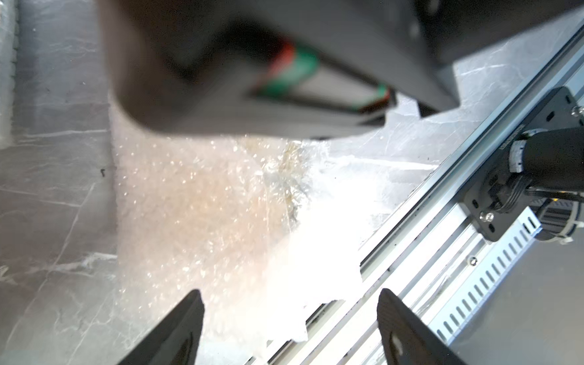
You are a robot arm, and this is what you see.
Operator: What depth would a depth sensor at the camera report for the black arm mount at (x=513, y=138)? I need it in cm. Round it.
Robot: 26
Operator: The spot at (x=207, y=284): less than 8 cm from camera?
Robot: No
Operator: The spot at (x=55, y=144) — depth? I need it in cm. Round it.
Robot: 18
Operator: From the camera, how far is the spot at (x=44, y=120)? I need it in cm. Round it.
Robot: 18
Operator: For the log: distance between the spot at (x=462, y=229) and the black arm mount at (x=513, y=138)? I need it in cm. Round it.
Robot: 12
Operator: Could you work out the distance between the spot at (x=29, y=273) and the spot at (x=44, y=120)? I need it in cm. Round it.
Robot: 12
Operator: In terms of distance to the camera, which is greater: the spot at (x=462, y=229) or the spot at (x=29, y=273)?
Robot: spot at (x=462, y=229)
